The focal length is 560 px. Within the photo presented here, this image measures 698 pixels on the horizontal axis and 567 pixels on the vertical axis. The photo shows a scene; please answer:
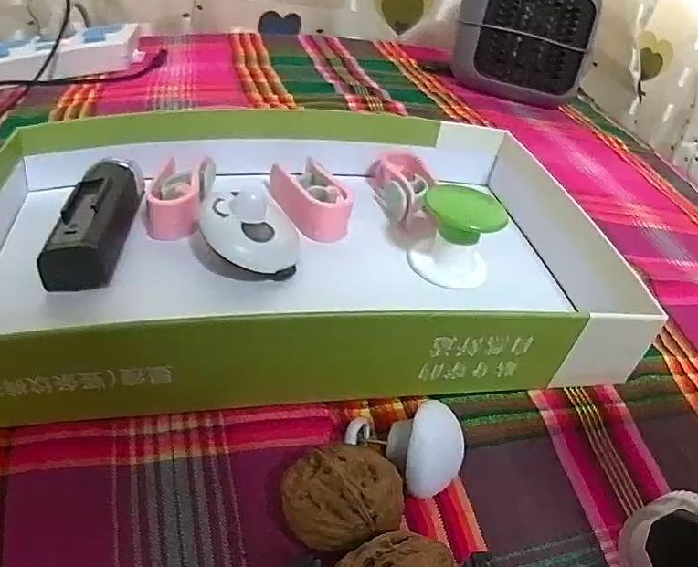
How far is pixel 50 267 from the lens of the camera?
181 mm

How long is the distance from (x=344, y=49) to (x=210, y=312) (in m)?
0.40

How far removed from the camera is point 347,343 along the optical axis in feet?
0.49

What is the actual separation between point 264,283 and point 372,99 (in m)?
0.23

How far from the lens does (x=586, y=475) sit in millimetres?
158

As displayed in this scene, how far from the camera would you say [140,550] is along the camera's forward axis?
0.12 meters

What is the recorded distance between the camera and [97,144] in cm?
23.7

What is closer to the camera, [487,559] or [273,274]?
[487,559]

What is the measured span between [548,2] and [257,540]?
45.0 centimetres

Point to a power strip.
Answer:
(89, 56)

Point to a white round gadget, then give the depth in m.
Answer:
(249,244), 0.193 m

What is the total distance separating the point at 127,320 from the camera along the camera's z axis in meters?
0.18

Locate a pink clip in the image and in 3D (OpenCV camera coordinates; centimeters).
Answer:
(175, 207), at (-6.6, -3.1, 21.1)

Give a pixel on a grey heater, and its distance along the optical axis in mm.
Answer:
(524, 29), 423 mm

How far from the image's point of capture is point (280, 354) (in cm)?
14.7

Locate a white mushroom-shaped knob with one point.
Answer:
(433, 445)

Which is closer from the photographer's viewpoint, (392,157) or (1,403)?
(1,403)

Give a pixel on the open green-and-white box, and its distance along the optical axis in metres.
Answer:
(245, 375), 0.148 metres

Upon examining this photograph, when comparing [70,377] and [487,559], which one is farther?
[70,377]

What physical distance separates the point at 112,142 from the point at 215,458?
0.540ft

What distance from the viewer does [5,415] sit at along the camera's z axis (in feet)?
0.45

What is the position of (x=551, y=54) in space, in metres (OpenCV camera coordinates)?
(0.163, -0.205, 0.434)

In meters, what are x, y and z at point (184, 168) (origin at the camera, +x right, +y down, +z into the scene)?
(-0.077, -0.057, 0.255)
